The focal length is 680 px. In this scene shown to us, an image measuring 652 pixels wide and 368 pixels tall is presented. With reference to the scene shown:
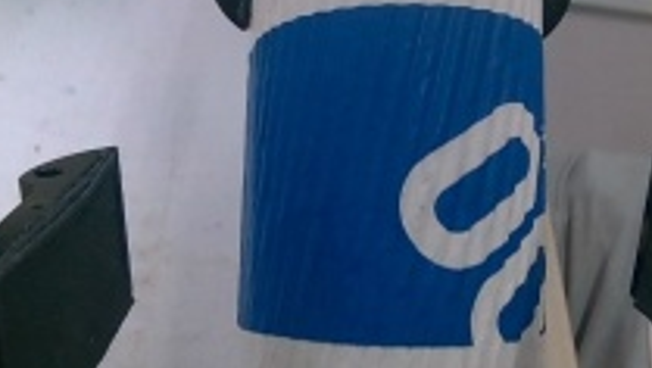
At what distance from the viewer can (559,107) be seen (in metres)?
1.089

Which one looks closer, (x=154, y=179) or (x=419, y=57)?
(x=419, y=57)

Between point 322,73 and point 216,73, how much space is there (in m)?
0.206

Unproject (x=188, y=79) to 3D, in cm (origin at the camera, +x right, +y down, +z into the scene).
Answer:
(-6.1, -4.6, 30.0)

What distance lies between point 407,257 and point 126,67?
0.234 meters

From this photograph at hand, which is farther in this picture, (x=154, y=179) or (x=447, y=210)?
(x=154, y=179)

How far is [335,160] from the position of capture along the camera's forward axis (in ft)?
0.338

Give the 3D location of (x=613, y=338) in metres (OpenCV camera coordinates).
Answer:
(0.136, 0.073, 0.321)

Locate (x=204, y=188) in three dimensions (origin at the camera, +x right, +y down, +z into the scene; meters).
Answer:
(-0.048, 0.002, 0.269)

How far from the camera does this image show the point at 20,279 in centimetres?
7.3

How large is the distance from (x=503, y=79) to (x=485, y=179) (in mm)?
16

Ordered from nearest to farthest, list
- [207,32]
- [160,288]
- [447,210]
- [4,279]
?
1. [4,279]
2. [447,210]
3. [160,288]
4. [207,32]

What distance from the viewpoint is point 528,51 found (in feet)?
0.357

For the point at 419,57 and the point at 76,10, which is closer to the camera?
the point at 419,57

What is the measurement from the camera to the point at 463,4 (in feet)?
0.340

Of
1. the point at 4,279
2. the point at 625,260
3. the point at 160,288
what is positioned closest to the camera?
the point at 4,279

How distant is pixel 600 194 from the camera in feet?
1.237

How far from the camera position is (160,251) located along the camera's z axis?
0.832 feet

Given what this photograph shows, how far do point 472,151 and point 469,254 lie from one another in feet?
0.050

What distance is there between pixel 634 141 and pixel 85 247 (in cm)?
110.2

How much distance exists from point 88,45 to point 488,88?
0.249m

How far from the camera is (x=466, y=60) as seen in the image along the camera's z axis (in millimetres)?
103

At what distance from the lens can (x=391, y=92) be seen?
10.2cm
